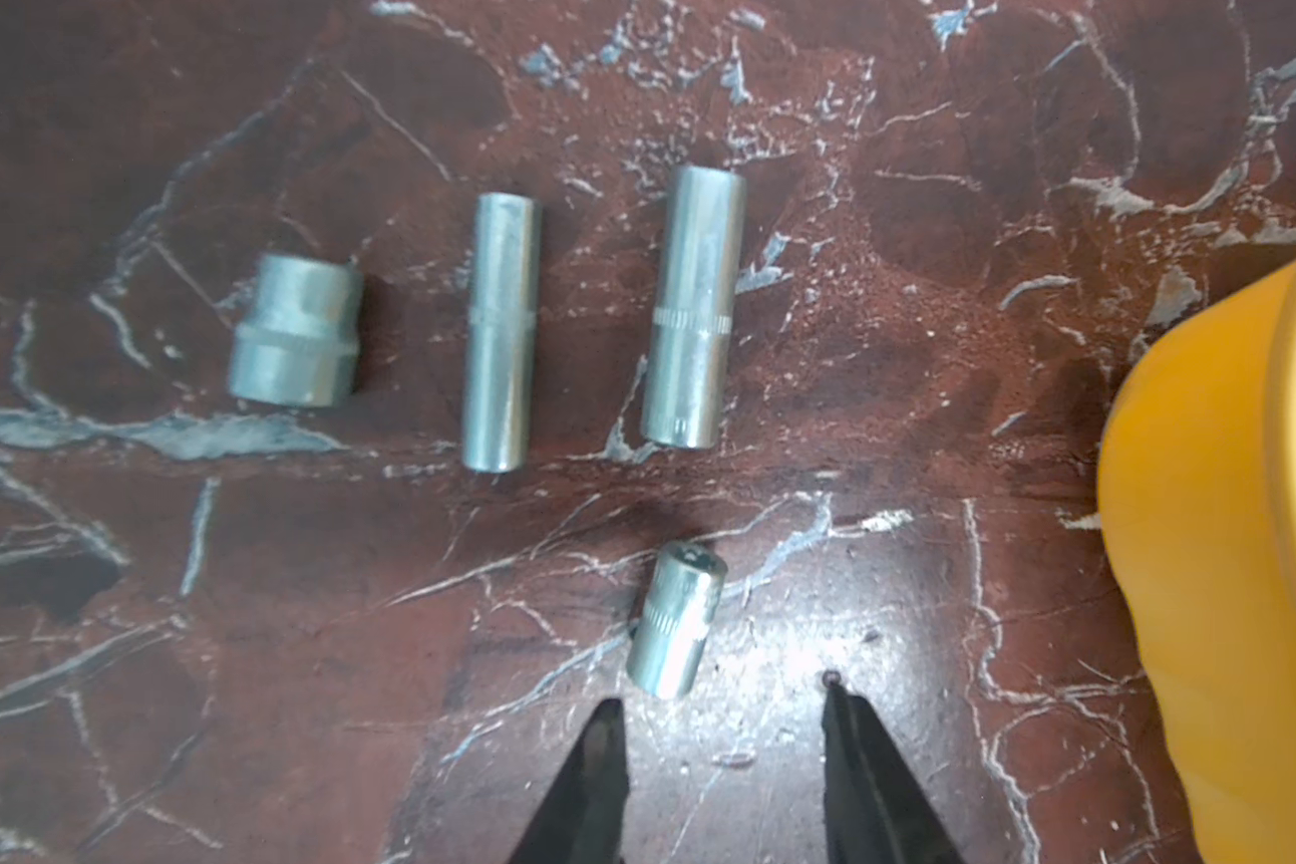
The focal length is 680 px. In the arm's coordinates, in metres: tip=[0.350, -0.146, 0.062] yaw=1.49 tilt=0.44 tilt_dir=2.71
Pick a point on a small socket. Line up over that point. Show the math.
Small socket: pixel (676, 626)
Going straight down, the gripper lands at: (703, 619)
Error right in the image ≈ -0.005 m
Error up in the image ≈ -0.001 m
Image right, in the arm's axes = (cos(yaw), sin(yaw)) = (cos(1.49), sin(1.49)) = (0.081, 0.997)
Image up, in the arm's axes = (-sin(yaw), cos(yaw)) = (-0.997, 0.081)
Move = error right × image right + error up × image up = -0.005 × (0.081, 0.997) + (-0.001) × (-0.997, 0.081) = (0.001, -0.005) m
Target = tip + move = (0.350, -0.146) + (0.001, -0.005) = (0.351, -0.151) m
Distance to move = √(0.001² + (-0.005)²) = 0.005 m
Lined up before the move (within 0.02 m)? 0.005 < 0.02, so yes
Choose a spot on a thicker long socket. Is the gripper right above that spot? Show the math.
Thicker long socket: pixel (692, 308)
Going straight down, the gripper lands at: (703, 619)
Error right in the image ≈ -0.002 m
Error up in the image ≈ 0.054 m
Image right, in the arm's axes = (cos(yaw), sin(yaw)) = (cos(1.49), sin(1.49)) = (0.081, 0.997)
Image up, in the arm's axes = (-sin(yaw), cos(yaw)) = (-0.997, 0.081)
Move = error right × image right + error up × image up = -0.002 × (0.081, 0.997) + 0.054 × (-0.997, 0.081) = (-0.054, 0.002) m
Target = tip + move = (0.350, -0.146) + (-0.054, 0.002) = (0.296, -0.144) m
Distance to move = √((-0.054)² + 0.002²) = 0.054 m
Lined up (within 0.02 m)? 0.054 ≥ 0.02, so no
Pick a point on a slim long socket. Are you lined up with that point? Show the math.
Slim long socket: pixel (500, 334)
Going straight down, the gripper lands at: (703, 619)
Error right in the image ≈ -0.036 m
Error up in the image ≈ 0.050 m
Image right, in the arm's axes = (cos(yaw), sin(yaw)) = (cos(1.49), sin(1.49)) = (0.081, 0.997)
Image up, in the arm's axes = (-sin(yaw), cos(yaw)) = (-0.997, 0.081)
Move = error right × image right + error up × image up = -0.036 × (0.081, 0.997) + 0.050 × (-0.997, 0.081) = (-0.053, -0.032) m
Target = tip + move = (0.350, -0.146) + (-0.053, -0.032) = (0.297, -0.178) m
Distance to move = √((-0.053)² + (-0.032)²) = 0.062 m
Lined up (within 0.02 m)? 0.062 ≥ 0.02, so no
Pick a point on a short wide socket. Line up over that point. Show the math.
Short wide socket: pixel (296, 345)
Going straight down, the gripper lands at: (703, 619)
Error right in the image ≈ -0.068 m
Error up in the image ≈ 0.049 m
Image right, in the arm's axes = (cos(yaw), sin(yaw)) = (cos(1.49), sin(1.49)) = (0.081, 0.997)
Image up, in the arm's axes = (-sin(yaw), cos(yaw)) = (-0.997, 0.081)
Move = error right × image right + error up × image up = -0.068 × (0.081, 0.997) + 0.049 × (-0.997, 0.081) = (-0.054, -0.064) m
Target = tip + move = (0.350, -0.146) + (-0.054, -0.064) = (0.296, -0.210) m
Distance to move = √((-0.054)² + (-0.064)²) = 0.084 m
Lined up before the move (within 0.02 m)? 0.084 ≥ 0.02, so no
